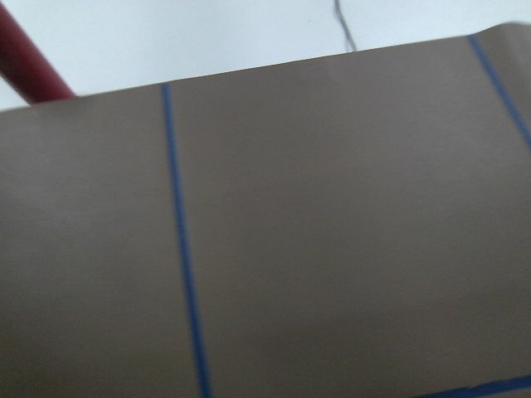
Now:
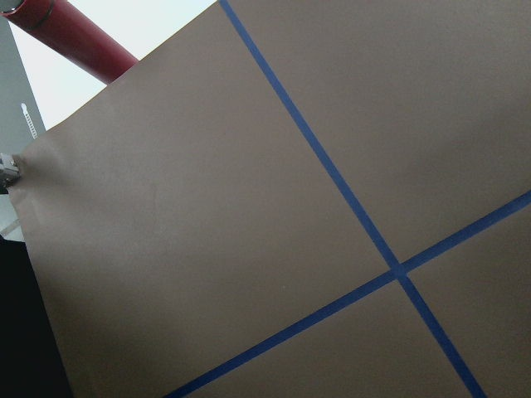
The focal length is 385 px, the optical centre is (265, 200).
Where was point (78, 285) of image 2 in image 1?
out of view
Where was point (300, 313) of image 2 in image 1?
out of view
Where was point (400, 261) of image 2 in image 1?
out of view
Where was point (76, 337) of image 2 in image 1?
out of view
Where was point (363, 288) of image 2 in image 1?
out of view
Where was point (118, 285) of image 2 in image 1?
out of view
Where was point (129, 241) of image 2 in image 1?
out of view
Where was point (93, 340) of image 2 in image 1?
out of view
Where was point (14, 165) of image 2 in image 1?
out of view
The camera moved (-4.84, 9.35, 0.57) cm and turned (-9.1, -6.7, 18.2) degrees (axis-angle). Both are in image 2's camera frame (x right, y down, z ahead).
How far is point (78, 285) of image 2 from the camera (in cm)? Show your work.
Same point in image 1: out of view, so can't triangulate
Depth by eye ≈ 47.7 cm
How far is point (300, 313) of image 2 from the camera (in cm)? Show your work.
Same point in image 1: out of view, so can't triangulate
Depth by eye ≈ 38.7 cm
